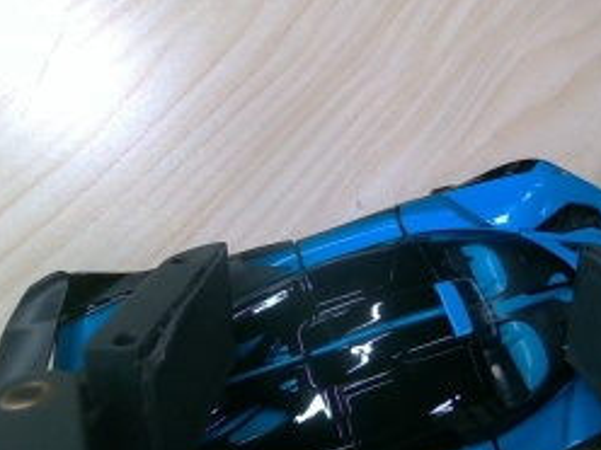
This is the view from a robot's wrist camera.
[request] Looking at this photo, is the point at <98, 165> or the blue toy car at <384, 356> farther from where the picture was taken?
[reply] the point at <98, 165>
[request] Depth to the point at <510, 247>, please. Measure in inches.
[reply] around 3.8 inches
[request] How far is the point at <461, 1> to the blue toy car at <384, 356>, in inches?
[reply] around 6.2 inches
